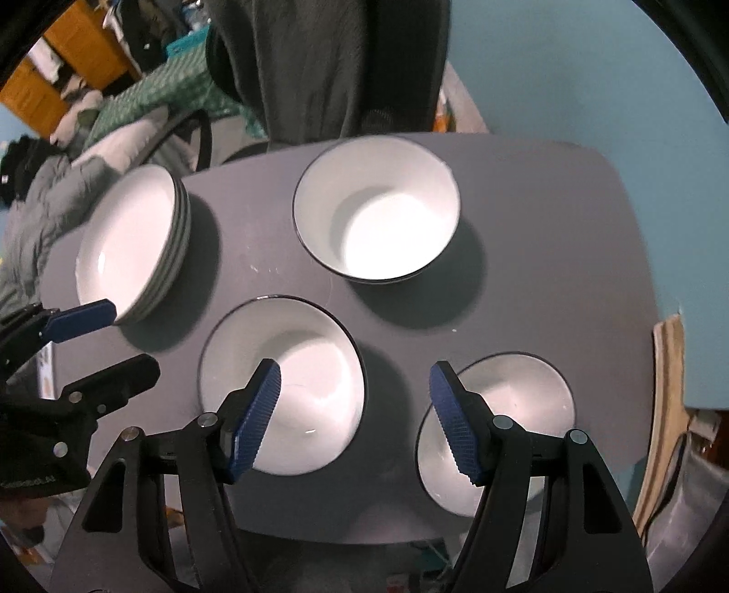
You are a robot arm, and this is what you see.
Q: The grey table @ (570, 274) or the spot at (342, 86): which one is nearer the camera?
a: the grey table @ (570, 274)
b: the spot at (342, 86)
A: a
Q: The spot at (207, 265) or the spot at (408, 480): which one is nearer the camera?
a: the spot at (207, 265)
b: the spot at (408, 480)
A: b
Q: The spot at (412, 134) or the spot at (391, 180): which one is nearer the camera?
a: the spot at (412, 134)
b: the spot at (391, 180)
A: b
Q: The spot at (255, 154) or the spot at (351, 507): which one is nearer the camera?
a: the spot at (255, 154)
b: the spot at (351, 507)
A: b
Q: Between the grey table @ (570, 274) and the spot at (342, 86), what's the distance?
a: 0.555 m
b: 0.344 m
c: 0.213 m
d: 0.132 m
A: b
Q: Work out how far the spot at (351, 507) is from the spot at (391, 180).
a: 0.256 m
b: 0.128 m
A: a
